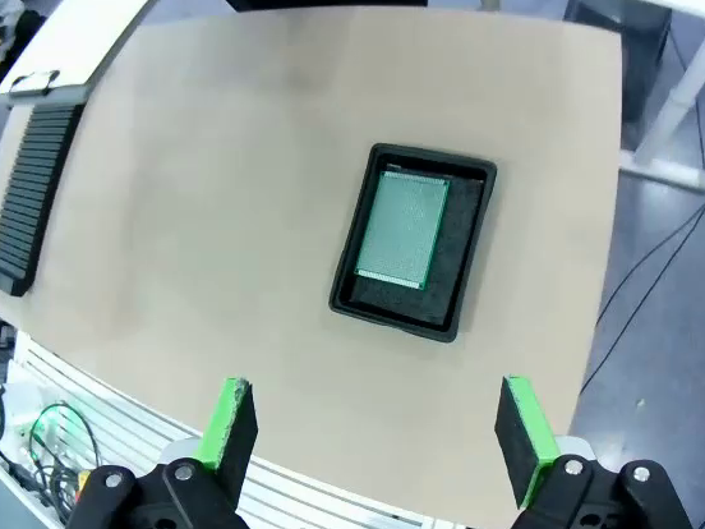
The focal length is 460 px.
the PCB seen at (402,231) depth (from camera): 49 cm
the point at (640,403) depth (from camera): 114 cm
the black tray seen at (470,270) depth (from camera): 47 cm
the point at (692,422) depth (from camera): 107 cm
the point at (478,507) depth (from camera): 43 cm
the point at (581,13) depth (from camera): 95 cm
straight-line distance the point at (699,153) to the PCB seen at (402,231): 133 cm
distance from camera to the point at (600,429): 117 cm
